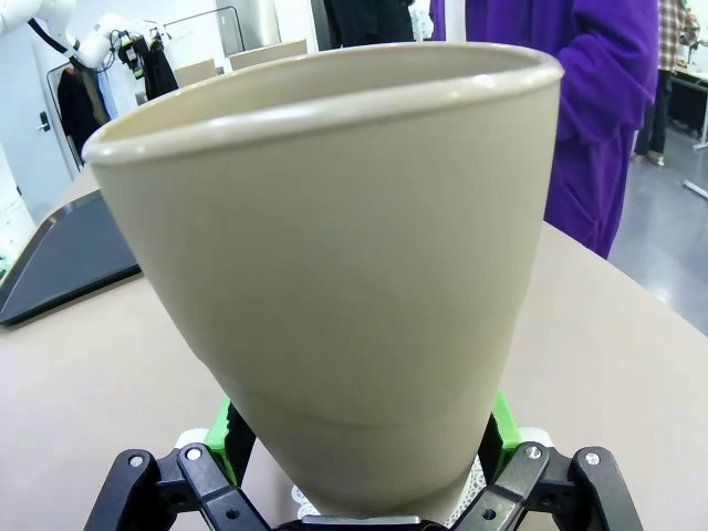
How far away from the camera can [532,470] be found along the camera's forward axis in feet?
0.270

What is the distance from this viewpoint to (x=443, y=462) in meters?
0.090

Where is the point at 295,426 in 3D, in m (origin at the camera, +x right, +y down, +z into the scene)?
(-0.013, 0.030, 0.074)

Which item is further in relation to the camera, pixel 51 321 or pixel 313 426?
pixel 51 321

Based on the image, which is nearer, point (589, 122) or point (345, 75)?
point (345, 75)

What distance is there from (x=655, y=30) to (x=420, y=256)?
20.87 inches

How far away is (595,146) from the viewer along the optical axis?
0.457 m

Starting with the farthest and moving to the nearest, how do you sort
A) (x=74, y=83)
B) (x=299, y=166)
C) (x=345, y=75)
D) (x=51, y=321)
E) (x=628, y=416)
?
(x=74, y=83), (x=51, y=321), (x=628, y=416), (x=345, y=75), (x=299, y=166)

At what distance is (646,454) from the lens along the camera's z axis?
13.7cm

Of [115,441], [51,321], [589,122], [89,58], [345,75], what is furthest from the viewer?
[89,58]

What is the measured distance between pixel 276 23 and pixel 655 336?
167.25 inches

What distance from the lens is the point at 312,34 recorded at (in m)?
3.637

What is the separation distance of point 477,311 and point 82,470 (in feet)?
0.754

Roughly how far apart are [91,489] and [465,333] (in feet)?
0.705

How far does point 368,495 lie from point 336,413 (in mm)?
40

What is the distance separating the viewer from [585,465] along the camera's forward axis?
7.9 cm

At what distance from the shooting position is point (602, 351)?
0.191 metres

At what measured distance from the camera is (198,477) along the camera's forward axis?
0.271 feet

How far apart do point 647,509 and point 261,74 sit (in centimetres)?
21.4

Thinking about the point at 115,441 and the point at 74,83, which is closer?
the point at 115,441

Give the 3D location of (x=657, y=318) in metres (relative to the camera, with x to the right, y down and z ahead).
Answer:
(0.185, 0.027, 0.203)

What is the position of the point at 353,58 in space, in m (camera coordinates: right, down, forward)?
(-0.002, -0.060, 0.100)

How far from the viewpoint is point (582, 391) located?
0.573ft
